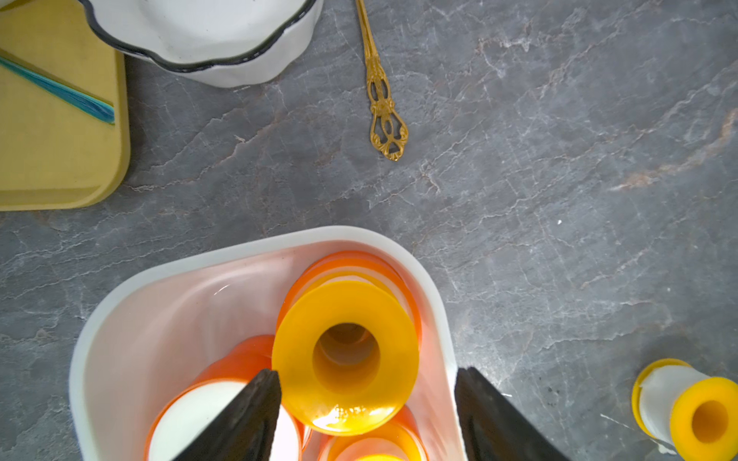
The real-world distance between the yellow-flanged spool at (345,357) and the surface at (92,50) is approximately 231 millimeters.
The estimated depth of the storage box at (339,233) from the camera is 113 millimeters.
The depth of the yellow-flanged spool at (345,357) is 116 millimeters.
The segment joining the storage box at (339,233) and the surface at (282,17) has a length of 141 millimeters.
The estimated distance from the surface at (384,302) to the surface at (291,120) is 133 millimeters.
Of the surface at (133,418) and the surface at (92,50), the lower depth value goes to the surface at (133,418).
